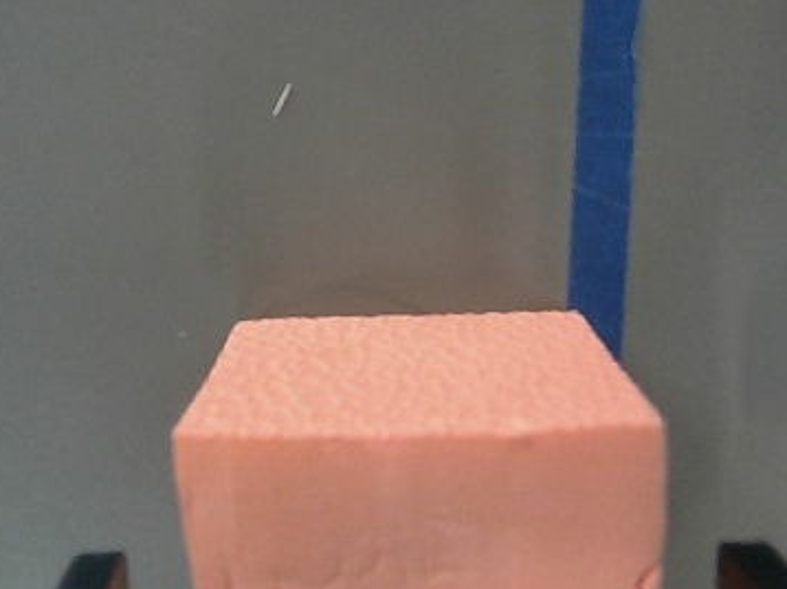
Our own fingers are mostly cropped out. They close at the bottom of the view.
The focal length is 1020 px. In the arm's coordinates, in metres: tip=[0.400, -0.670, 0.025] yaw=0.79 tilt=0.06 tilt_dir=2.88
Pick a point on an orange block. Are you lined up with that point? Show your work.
Orange block: pixel (420, 497)
Where the gripper would land: (416, 577)
Error right in the picture: about 0.000 m
Error up in the picture: about 0.025 m
Picture right, in the arm's axes = (cos(yaw), sin(yaw)) = (cos(0.79), sin(0.79)) = (0.704, 0.710)
Picture up, in the arm's axes = (-sin(yaw), cos(yaw)) = (-0.710, 0.704)
Move = error right * picture right + error up * picture up = 0.000 * (0.704, 0.710) + 0.025 * (-0.710, 0.704) = (-0.018, 0.018) m
Goal = tip + move = (0.400, -0.670) + (-0.018, 0.018) = (0.382, -0.652) m
Distance to move = sqrt((-0.018)^2 + 0.018^2) = 0.025 m
Lined up (within 0.02 m)? 0.025 >= 0.02, so no
